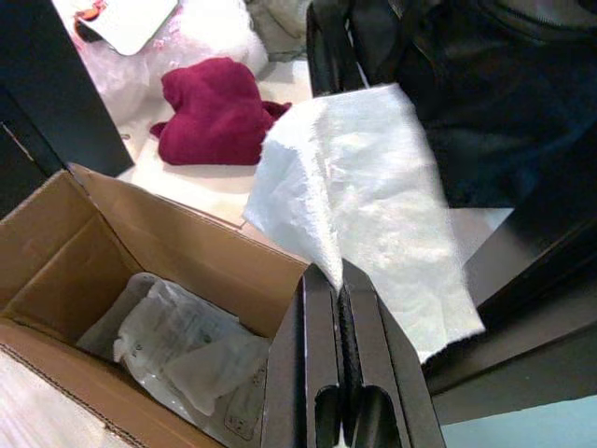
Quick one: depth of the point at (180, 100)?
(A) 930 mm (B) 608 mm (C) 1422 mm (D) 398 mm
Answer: (A) 930 mm
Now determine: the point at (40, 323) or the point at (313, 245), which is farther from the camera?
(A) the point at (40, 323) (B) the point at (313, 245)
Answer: (A) the point at (40, 323)
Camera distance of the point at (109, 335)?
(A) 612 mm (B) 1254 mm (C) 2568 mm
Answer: (A) 612 mm
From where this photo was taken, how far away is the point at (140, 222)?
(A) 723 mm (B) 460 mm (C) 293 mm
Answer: (B) 460 mm
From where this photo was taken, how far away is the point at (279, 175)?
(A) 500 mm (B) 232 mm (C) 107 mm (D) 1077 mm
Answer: (C) 107 mm
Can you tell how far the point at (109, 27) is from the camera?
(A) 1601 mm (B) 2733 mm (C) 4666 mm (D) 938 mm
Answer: (D) 938 mm
